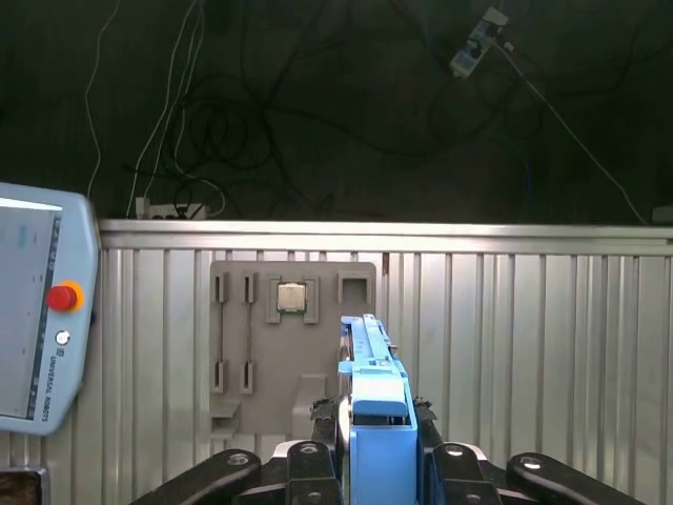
<question>In this picture, how far from the camera is the surface at (42, 429) (metres)? A rough figure will do.</question>
<answer>Looks like 0.5 m.</answer>
<question>In this picture, how far from the camera is the surface at (154, 159) (metres)? A rough figure will do.</question>
<answer>Looks like 1.4 m.</answer>
<question>In this picture, how far from the camera is the surface at (1, 144) (metres)? A rough figure will do.</question>
<answer>Looks like 1.4 m.</answer>
<question>In this picture, how far from the camera is the surface at (387, 28) (metres)? A rough figure will do.</question>
<answer>Looks like 1.3 m.</answer>
<question>In this picture, how far from the camera is the surface at (149, 296) (metres)? A rough figure will do.</question>
<answer>Looks like 0.5 m.</answer>
<question>In this picture, how far from the camera is the surface at (99, 88) (metres)? A rough figure will do.</question>
<answer>Looks like 1.4 m.</answer>
